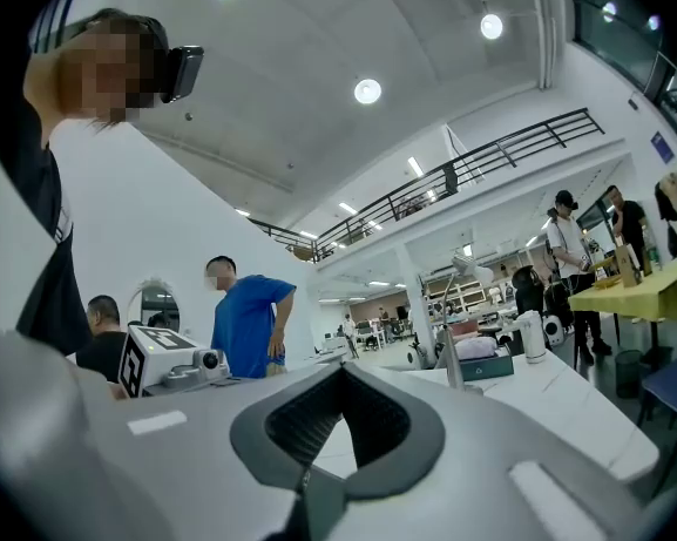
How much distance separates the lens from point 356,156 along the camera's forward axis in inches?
175.98

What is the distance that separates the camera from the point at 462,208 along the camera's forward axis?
2.621 metres

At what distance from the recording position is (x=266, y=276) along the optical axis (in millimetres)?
2040

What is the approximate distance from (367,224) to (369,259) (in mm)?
1037

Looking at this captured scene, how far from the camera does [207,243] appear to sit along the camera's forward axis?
158.9cm

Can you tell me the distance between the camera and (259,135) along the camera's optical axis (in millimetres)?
3896

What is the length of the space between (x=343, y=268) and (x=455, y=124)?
442.4cm

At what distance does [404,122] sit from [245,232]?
4423 mm

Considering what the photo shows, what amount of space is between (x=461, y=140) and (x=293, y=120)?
13.041 feet

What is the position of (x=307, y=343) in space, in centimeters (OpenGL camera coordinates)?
(-39.3, -92.2, -214.3)

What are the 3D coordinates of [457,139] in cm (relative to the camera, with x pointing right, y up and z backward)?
(257.3, 294.0, -296.1)

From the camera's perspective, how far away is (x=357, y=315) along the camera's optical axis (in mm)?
7869

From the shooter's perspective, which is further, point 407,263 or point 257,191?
point 257,191

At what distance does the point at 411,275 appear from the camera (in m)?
3.127

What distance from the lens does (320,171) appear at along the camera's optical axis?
202.59 inches

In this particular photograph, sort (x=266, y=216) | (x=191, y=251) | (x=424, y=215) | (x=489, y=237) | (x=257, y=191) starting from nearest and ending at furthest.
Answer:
(x=191, y=251)
(x=424, y=215)
(x=489, y=237)
(x=257, y=191)
(x=266, y=216)

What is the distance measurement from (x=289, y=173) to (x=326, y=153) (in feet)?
4.512

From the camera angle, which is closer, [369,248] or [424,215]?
[424,215]

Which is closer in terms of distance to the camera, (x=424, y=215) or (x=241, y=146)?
(x=424, y=215)

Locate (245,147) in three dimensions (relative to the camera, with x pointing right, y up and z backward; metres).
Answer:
(-2.598, 3.443, -4.124)

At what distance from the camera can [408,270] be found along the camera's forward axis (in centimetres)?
317.6

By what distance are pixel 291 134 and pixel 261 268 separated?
163.49 inches

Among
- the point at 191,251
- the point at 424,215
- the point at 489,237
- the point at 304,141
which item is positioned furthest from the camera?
the point at 304,141
